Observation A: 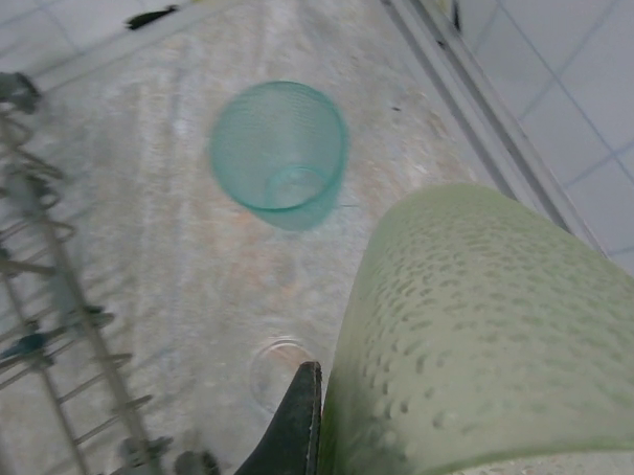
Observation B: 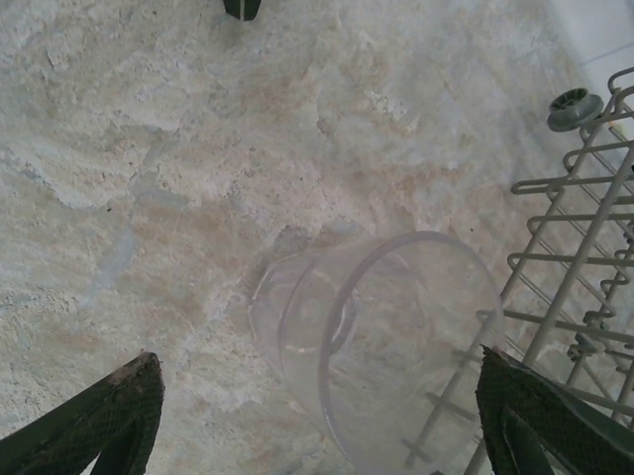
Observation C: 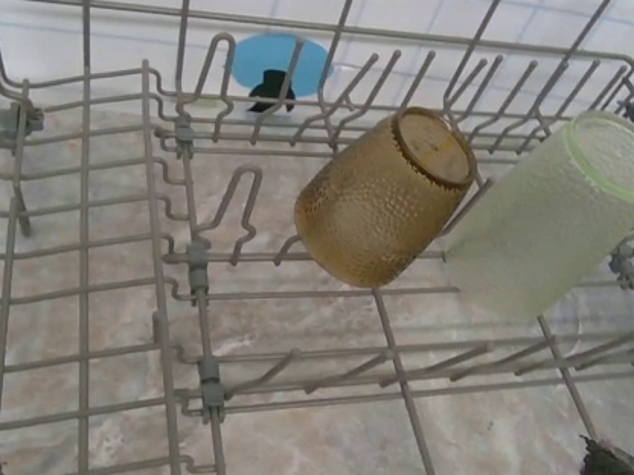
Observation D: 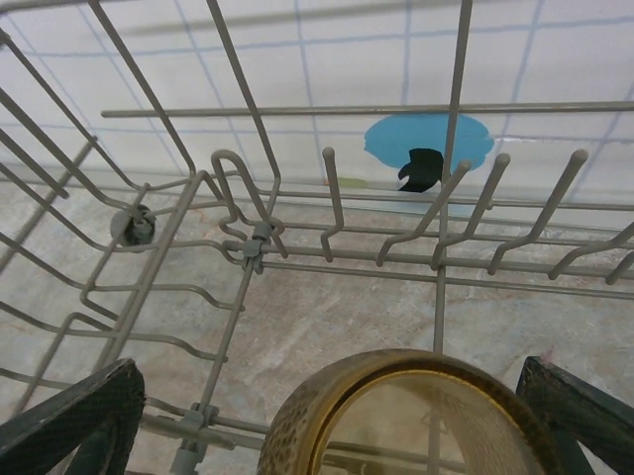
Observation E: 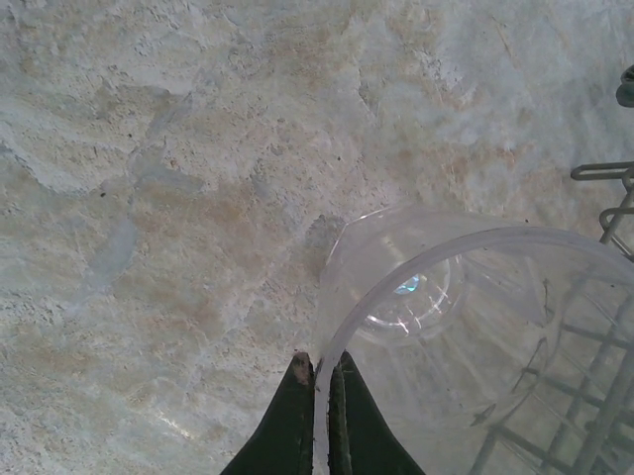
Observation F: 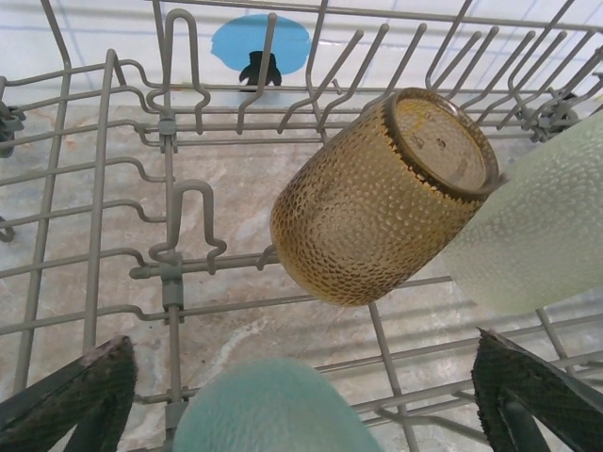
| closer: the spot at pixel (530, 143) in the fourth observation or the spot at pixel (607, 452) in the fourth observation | spot at pixel (607, 452) in the fourth observation |
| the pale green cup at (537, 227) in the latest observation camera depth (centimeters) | 16.7 |
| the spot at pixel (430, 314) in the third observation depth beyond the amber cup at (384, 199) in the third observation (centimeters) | 13.5 |
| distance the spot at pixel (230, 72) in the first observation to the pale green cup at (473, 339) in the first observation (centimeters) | 34.2 |
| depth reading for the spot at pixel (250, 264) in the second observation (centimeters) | 19.4 |
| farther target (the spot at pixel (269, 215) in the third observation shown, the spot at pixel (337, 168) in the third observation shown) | spot at pixel (269, 215) in the third observation shown |
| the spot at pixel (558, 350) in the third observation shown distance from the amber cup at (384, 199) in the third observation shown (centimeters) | 21.8 |
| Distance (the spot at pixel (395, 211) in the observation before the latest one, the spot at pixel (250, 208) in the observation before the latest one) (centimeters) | 7.2 |
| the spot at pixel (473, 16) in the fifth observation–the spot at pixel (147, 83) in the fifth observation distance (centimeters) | 16.9 |
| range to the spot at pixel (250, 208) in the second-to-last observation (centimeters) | 15.3 |
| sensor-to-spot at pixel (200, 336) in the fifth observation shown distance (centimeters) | 14.7 |
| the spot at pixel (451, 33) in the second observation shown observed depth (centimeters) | 26.0 |
